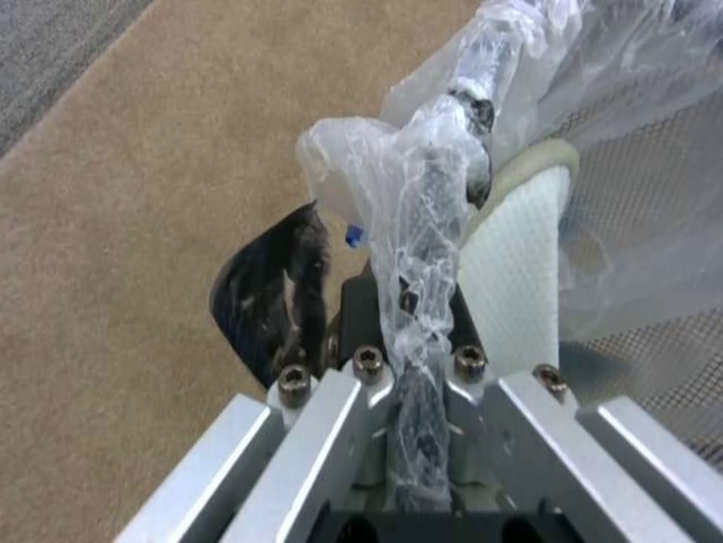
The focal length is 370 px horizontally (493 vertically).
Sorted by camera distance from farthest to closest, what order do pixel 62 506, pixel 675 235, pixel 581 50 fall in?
1. pixel 62 506
2. pixel 675 235
3. pixel 581 50

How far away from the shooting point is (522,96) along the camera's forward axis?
0.425 feet

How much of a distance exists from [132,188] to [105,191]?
0.028 metres

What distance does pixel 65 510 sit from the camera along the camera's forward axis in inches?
11.96

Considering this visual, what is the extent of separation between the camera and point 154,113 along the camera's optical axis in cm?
46.5

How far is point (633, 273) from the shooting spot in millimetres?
196

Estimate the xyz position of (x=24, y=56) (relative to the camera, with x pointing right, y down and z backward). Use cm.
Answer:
(-41.7, -20.1, -44.5)

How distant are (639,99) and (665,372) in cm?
11.1

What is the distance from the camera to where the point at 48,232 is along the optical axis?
377mm

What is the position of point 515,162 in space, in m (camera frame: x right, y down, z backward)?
(0.063, -0.034, -0.147)

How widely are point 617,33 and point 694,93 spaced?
0.048 m

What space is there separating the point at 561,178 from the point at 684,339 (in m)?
0.104

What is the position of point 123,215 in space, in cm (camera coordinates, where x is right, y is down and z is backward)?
(-26.9, -4.9, -40.7)

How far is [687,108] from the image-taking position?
6.22 inches

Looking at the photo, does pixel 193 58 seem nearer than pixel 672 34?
No

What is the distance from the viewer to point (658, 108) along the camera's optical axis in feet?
0.525

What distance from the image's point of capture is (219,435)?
0.077 metres

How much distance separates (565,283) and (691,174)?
0.068m

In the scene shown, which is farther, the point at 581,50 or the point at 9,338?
the point at 9,338

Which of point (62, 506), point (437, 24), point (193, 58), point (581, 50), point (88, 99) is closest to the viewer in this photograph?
point (581, 50)

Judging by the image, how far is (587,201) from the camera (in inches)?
7.57

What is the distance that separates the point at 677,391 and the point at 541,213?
0.382 ft

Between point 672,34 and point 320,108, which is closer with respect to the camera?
point 672,34
